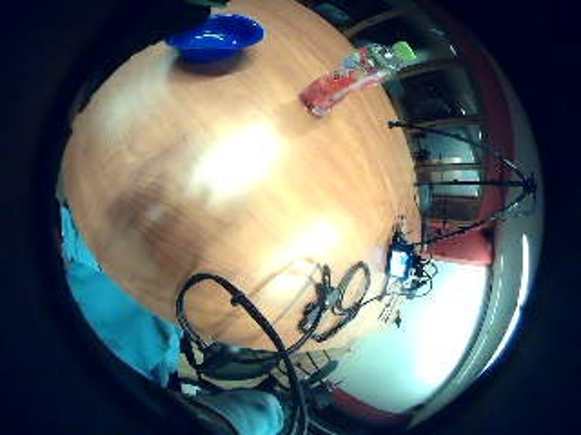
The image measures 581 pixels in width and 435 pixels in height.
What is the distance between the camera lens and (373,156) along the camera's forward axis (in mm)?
377

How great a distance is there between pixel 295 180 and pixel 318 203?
0.215ft

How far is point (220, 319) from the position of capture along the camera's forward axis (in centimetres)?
15.9

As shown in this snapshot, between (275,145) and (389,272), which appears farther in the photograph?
(389,272)

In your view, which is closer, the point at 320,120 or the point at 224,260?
the point at 224,260

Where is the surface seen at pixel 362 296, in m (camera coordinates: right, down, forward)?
(0.219, 0.283, 0.369)

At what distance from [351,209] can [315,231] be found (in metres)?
0.12

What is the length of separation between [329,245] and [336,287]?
0.388 ft

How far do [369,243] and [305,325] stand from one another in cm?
27.7

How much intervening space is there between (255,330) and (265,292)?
8.7 centimetres

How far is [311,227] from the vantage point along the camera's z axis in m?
0.25

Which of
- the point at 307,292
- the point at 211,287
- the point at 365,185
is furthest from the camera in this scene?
the point at 365,185

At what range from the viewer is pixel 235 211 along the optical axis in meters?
0.18

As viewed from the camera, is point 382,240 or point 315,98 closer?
point 315,98

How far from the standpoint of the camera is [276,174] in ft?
0.68

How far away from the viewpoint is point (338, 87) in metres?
0.16

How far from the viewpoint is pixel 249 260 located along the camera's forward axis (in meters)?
0.19

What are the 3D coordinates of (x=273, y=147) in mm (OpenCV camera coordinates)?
(-34, -98, 204)

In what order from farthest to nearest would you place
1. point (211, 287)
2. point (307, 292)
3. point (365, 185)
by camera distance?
point (365, 185) > point (307, 292) > point (211, 287)

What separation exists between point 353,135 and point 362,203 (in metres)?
0.19

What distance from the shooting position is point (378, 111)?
1.406 feet

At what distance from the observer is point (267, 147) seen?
199 mm

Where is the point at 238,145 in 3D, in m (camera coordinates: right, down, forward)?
(-0.080, -0.091, 0.175)
